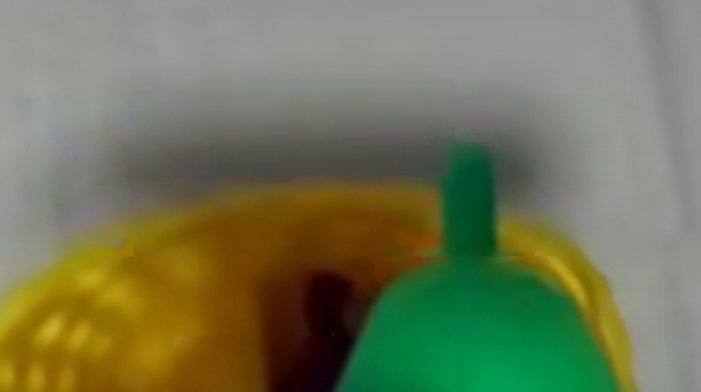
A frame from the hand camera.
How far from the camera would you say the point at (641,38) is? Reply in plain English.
Estimated at 38.4 centimetres.

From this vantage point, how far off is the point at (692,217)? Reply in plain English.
36.9 centimetres or so.

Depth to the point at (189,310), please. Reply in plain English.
Depth: 31.1 centimetres.

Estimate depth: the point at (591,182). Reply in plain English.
Around 36.9 centimetres.

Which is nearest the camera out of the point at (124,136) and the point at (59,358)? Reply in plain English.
Closer: the point at (59,358)

